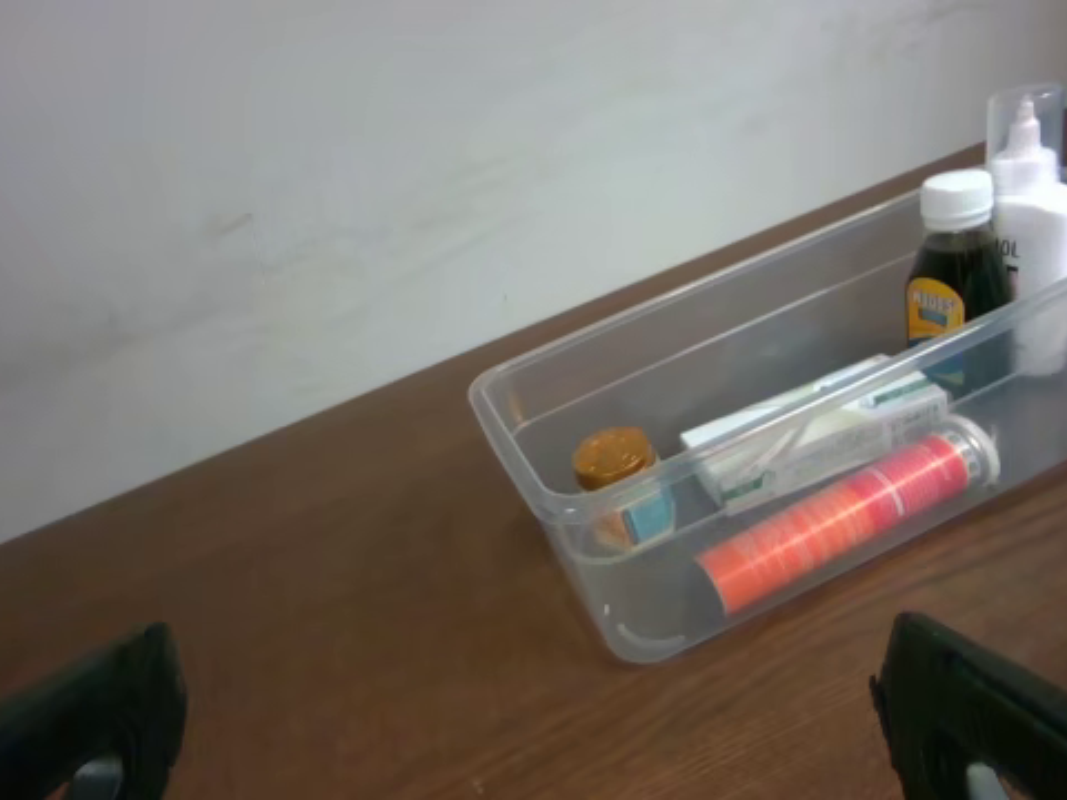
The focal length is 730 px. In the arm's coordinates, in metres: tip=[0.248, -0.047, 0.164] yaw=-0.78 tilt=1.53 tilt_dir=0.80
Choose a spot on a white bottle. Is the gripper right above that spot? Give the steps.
White bottle: at (1036, 203)
Spot straight below the gripper: below the image
Gap right in the image ≈ 0.228 m
Gap up in the image ≈ 0.279 m
Image right, in the arm's axes = (cos(yaw), sin(yaw)) = (cos(-0.78), sin(-0.78)) = (0.711, -0.703)
Image up, in the arm's axes = (-sin(yaw), cos(yaw)) = (0.703, 0.711)
Move = gap right * image right + gap up * image up = 0.228 * (0.711, -0.703) + 0.279 * (0.703, 0.711) = (0.358, 0.038) m
Goal = tip + move = (0.248, -0.047) + (0.358, 0.038) = (0.606, -0.009) m
Length of the move = sqrt(0.358^2 + 0.038^2) = 0.360 m
Lined up (within 0.02 m)? 0.360 >= 0.02, so no
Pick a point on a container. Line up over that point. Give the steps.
Container: at (785, 318)
Spot straight below the gripper: below the image
Gap right in the image ≈ 0.110 m
Gap up in the image ≈ 0.301 m
Image right, in the arm's axes = (cos(yaw), sin(yaw)) = (cos(-0.78), sin(-0.78)) = (0.711, -0.703)
Image up, in the arm's axes = (-sin(yaw), cos(yaw)) = (0.703, 0.711)
Move = gap right * image right + gap up * image up = 0.110 * (0.711, -0.703) + 0.301 * (0.703, 0.711) = (0.290, 0.137) m
Goal = tip + move = (0.248, -0.047) + (0.290, 0.137) = (0.538, 0.090) m
Length of the move = sqrt(0.290^2 + 0.137^2) = 0.321 m
Lined up before the move (within 0.02 m)? 0.321 >= 0.02, so no
